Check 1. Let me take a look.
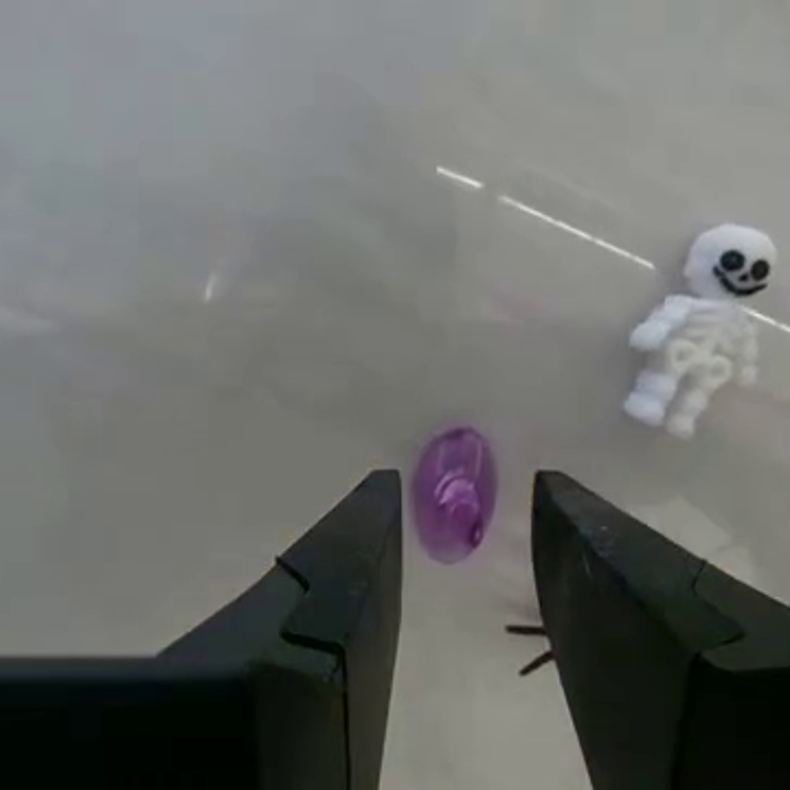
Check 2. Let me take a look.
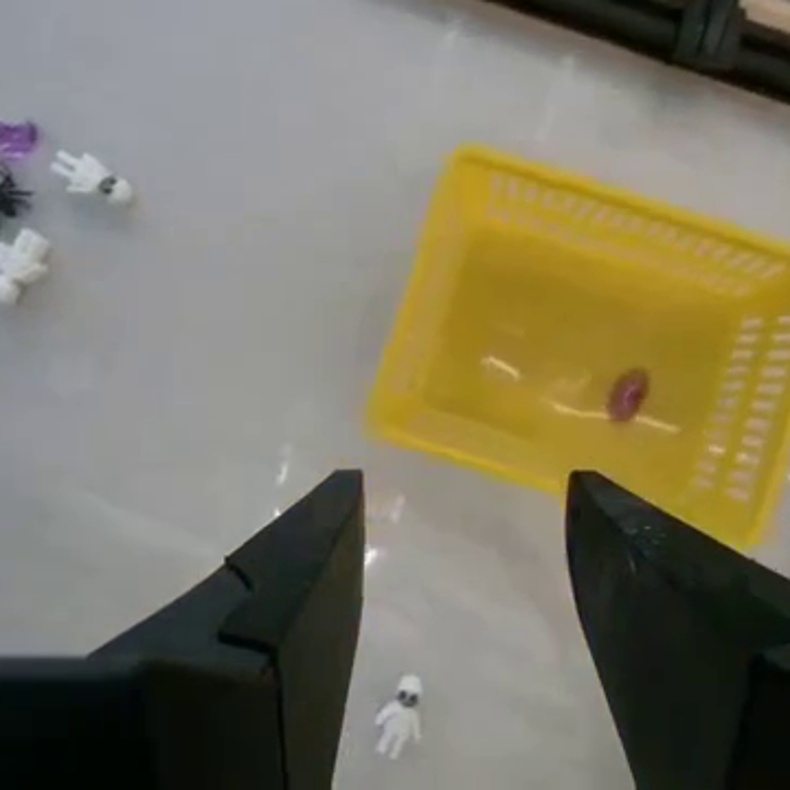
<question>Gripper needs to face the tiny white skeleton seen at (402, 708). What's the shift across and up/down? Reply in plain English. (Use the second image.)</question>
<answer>Getting the TCP in line with the tiny white skeleton seen at (402, 708) takes 1.7 cm to the left and 18.4 cm down.</answer>
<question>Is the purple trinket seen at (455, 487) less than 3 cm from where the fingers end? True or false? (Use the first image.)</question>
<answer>True.</answer>
